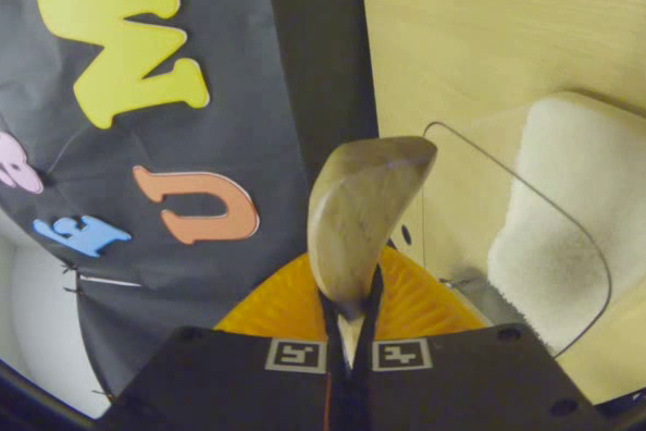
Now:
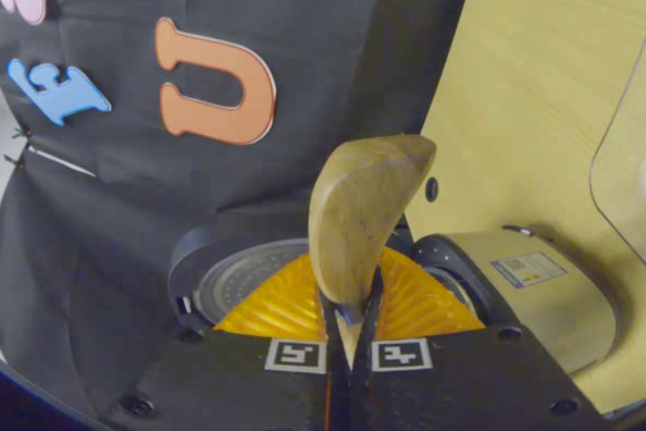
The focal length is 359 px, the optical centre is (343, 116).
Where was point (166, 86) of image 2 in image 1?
[164, 213]
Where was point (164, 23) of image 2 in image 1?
[138, 170]
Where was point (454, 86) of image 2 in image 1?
hidden
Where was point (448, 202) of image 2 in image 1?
[418, 249]
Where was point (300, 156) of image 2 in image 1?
[293, 234]
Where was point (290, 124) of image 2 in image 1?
[273, 215]
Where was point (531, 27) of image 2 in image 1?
[426, 105]
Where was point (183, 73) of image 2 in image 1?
[171, 201]
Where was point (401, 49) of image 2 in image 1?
[338, 131]
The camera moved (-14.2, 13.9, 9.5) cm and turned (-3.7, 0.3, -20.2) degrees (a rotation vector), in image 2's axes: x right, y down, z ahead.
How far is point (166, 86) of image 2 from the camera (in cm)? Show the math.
Same point in image 1: (164, 213)
Lens distortion: too large to triangulate
Estimated depth ≈ 75.0 cm
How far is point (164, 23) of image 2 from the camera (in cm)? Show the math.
Same point in image 1: (138, 170)
Lens distortion: too large to triangulate
Estimated depth ≈ 65.4 cm
